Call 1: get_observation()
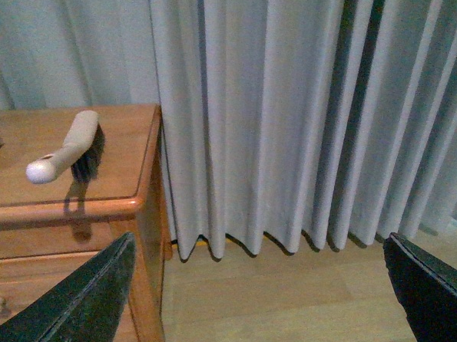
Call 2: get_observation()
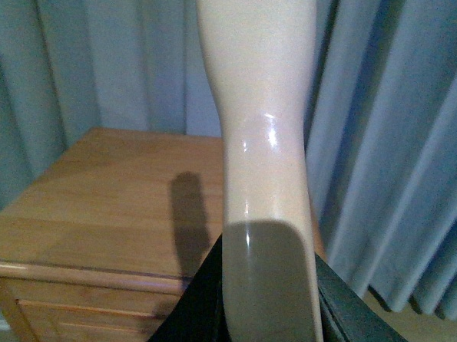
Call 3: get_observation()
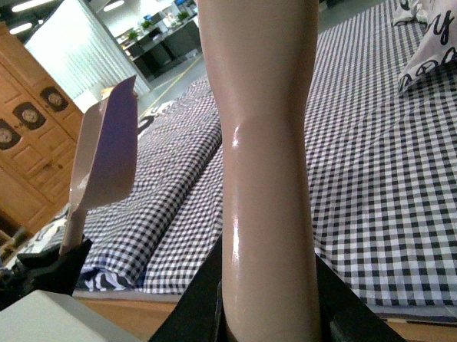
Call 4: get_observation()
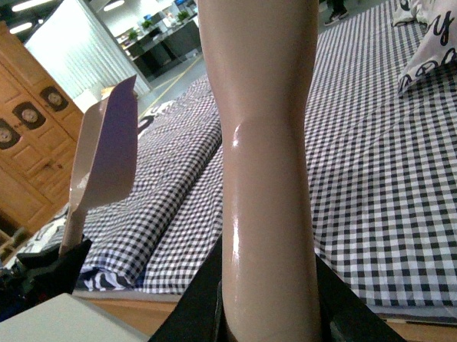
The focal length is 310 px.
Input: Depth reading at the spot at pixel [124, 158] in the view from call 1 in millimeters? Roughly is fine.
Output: Approximately 504 mm.
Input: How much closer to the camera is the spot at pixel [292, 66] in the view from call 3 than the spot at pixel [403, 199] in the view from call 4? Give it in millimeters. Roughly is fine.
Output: 447 mm.
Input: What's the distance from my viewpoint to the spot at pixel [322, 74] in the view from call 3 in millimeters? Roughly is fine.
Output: Approximately 1129 mm.
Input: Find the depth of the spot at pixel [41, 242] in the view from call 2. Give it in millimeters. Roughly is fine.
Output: Approximately 433 mm.
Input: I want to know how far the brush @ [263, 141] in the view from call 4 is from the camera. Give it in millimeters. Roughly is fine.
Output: Approximately 76 mm.
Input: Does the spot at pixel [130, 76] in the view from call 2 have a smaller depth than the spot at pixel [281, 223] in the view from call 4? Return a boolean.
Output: False
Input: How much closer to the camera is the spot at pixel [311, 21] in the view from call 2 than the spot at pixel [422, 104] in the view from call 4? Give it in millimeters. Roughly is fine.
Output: 599 mm.
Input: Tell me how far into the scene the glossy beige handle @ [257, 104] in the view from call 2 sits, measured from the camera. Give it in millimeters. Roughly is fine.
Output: Approximately 84 mm.
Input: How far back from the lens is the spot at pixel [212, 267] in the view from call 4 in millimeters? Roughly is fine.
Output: Approximately 78 mm.
